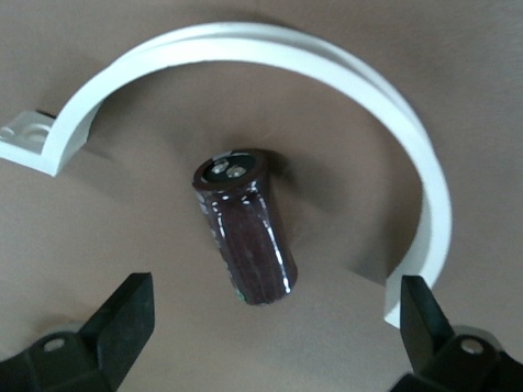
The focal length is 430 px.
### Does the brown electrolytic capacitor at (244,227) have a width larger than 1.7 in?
no

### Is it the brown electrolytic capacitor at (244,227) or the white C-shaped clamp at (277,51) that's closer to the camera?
the white C-shaped clamp

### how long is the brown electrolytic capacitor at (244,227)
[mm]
67 mm

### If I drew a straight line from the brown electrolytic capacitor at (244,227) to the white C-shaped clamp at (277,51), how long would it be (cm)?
7.1 cm

